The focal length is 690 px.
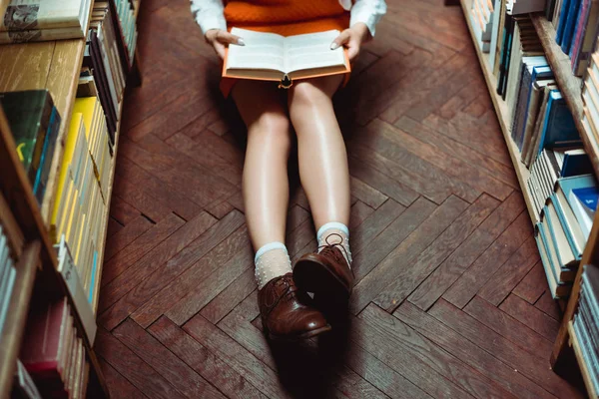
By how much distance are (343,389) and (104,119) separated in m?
0.95

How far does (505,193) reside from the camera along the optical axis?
6.37 feet

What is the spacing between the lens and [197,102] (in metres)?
2.30

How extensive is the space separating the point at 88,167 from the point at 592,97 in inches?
44.3

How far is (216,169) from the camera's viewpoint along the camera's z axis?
2.05 meters

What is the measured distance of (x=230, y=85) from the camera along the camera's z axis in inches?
76.5

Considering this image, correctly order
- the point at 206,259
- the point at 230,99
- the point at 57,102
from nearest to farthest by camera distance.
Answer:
the point at 57,102 → the point at 206,259 → the point at 230,99

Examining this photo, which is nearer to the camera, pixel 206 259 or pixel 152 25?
pixel 206 259

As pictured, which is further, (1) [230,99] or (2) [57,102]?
(1) [230,99]

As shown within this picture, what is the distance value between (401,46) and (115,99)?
3.46 ft

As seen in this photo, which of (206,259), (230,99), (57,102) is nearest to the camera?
(57,102)

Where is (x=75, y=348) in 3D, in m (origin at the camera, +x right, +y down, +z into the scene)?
(-0.43, 0.28, 1.32)

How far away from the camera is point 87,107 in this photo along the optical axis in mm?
1749

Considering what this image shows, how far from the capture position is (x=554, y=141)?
1731 mm

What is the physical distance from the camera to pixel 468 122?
218cm

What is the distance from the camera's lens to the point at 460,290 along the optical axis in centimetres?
169

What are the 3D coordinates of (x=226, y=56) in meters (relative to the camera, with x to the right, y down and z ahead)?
(-0.20, -0.39, 1.88)

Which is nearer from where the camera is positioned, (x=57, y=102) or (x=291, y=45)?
(x=57, y=102)

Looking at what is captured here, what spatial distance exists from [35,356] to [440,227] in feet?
3.55

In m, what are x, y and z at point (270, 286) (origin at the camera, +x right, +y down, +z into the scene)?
(-0.07, 0.20, 1.57)

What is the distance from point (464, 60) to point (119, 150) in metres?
1.22

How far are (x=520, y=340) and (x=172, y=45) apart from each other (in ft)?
5.39

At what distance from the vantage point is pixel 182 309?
1.69 meters
